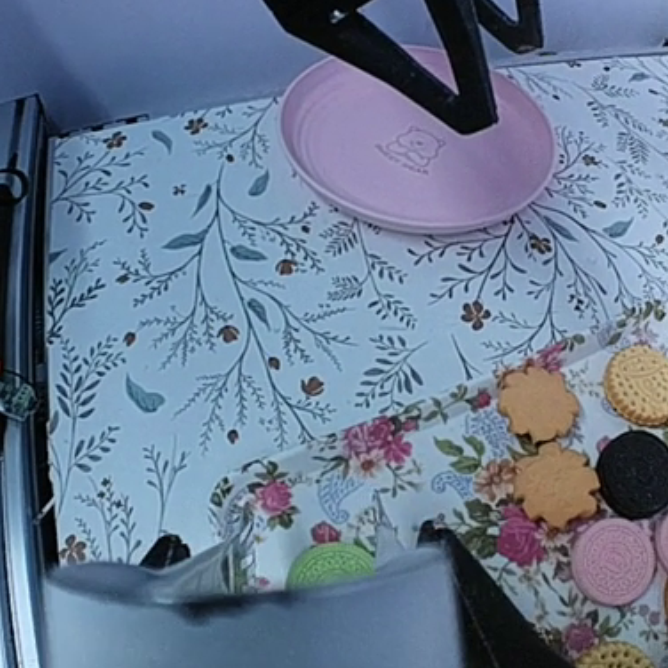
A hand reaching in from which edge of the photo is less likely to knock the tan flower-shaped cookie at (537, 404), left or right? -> Left
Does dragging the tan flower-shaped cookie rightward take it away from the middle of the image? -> Yes
